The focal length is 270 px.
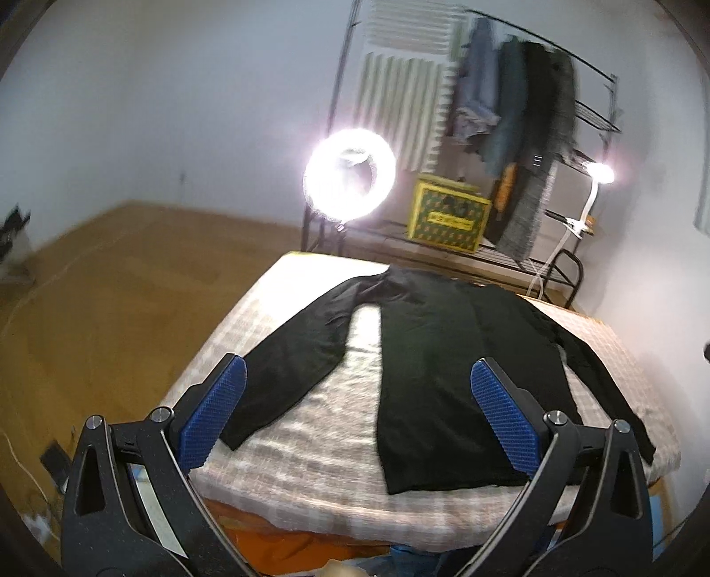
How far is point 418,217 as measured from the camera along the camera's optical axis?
44.57 inches

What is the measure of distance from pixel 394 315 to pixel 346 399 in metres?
0.21

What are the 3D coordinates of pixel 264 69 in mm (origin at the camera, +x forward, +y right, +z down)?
(1245, -548, -1315)

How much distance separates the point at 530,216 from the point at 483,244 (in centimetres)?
28.6

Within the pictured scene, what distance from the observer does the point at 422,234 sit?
3.797 feet

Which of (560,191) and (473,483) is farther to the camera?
(560,191)

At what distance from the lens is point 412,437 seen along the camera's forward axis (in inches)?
11.42

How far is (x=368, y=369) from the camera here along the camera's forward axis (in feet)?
1.29

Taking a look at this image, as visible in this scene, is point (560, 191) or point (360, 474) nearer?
point (360, 474)

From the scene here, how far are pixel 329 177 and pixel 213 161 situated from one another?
1.42m

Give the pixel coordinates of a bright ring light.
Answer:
(351, 175)

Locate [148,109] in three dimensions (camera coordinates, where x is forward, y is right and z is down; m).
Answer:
(1.375, -1.622, -1.376)

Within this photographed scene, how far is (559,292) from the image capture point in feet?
4.48

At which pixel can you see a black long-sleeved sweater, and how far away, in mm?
[439, 369], 402 mm

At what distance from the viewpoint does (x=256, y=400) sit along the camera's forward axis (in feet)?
1.00

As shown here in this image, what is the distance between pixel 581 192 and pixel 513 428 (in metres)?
1.62

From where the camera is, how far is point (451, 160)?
1.14m

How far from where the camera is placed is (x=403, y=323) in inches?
19.47

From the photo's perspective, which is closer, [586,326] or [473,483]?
[473,483]

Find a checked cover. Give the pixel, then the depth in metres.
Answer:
[329, 435], 0.288 metres
